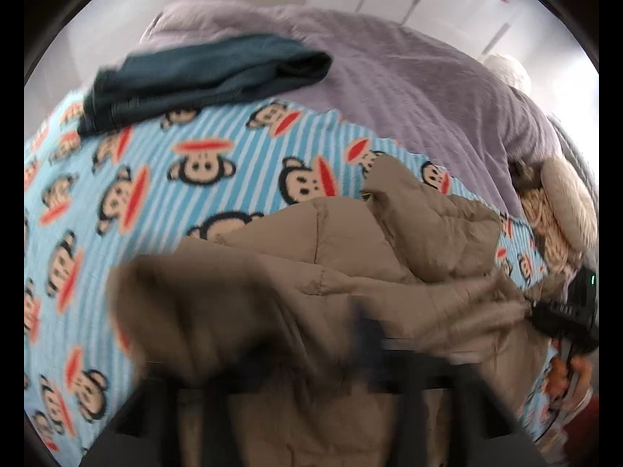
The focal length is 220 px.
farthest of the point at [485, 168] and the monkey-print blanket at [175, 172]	the point at [485, 168]
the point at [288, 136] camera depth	25.8 cm
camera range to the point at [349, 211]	19.2 cm
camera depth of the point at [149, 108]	19.9 cm
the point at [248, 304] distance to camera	13.5 cm
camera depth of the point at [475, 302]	19.4 cm
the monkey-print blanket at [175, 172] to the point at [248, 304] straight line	16.7 cm
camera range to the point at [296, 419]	12.1 cm
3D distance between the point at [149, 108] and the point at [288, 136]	21.0 cm
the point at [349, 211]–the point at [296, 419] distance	17.4 cm
